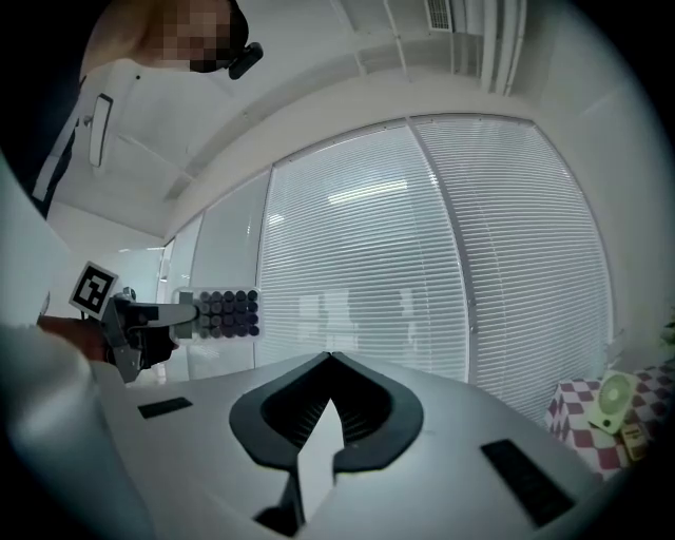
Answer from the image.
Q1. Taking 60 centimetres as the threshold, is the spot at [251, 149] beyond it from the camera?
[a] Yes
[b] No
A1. a

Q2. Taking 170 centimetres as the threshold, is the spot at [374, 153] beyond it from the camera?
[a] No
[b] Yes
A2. a

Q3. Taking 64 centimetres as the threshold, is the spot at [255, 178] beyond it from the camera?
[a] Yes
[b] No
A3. a

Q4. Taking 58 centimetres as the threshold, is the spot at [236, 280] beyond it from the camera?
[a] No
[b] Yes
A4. b

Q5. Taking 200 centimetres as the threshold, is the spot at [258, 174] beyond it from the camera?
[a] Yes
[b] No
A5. b

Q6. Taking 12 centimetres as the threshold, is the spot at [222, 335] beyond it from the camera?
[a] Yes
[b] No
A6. a

